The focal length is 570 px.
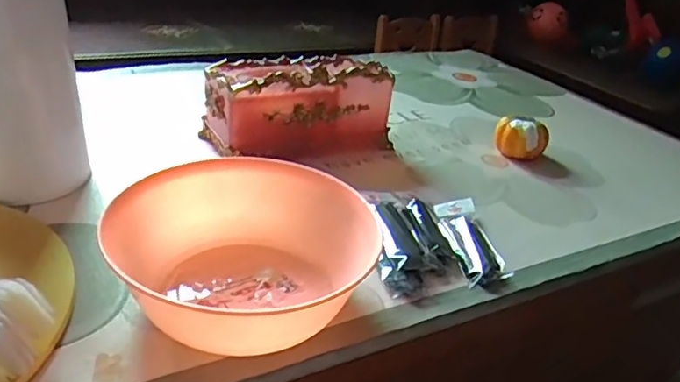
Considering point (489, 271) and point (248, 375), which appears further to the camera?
point (489, 271)

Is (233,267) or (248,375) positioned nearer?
(248,375)

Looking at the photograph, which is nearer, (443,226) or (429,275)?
(429,275)

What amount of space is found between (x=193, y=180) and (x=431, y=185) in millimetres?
344

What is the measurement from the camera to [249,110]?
0.751m

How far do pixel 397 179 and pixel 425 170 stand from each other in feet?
0.173

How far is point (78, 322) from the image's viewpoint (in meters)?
0.498

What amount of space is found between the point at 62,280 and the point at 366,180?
0.410 m

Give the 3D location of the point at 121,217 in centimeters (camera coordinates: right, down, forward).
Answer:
(-20.3, 2.5, 52.3)

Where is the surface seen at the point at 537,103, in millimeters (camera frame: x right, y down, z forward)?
(403, -178, 1162)

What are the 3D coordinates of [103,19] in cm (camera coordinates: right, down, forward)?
(-82.1, -59.6, 195.6)

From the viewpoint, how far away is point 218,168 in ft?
1.950

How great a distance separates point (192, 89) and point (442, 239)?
57.8 centimetres

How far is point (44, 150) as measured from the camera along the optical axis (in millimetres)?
652

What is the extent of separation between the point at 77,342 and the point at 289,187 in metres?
0.245

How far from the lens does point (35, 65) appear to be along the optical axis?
2.026ft

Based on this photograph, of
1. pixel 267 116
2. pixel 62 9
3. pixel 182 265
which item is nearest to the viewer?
pixel 182 265

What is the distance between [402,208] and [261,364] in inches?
11.81

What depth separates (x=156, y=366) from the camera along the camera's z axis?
0.456 m

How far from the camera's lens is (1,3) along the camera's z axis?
571mm

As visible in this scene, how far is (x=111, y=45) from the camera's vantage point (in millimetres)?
1746

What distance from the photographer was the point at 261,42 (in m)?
2.008

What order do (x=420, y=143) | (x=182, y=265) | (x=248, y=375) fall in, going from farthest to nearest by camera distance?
(x=420, y=143) > (x=182, y=265) > (x=248, y=375)
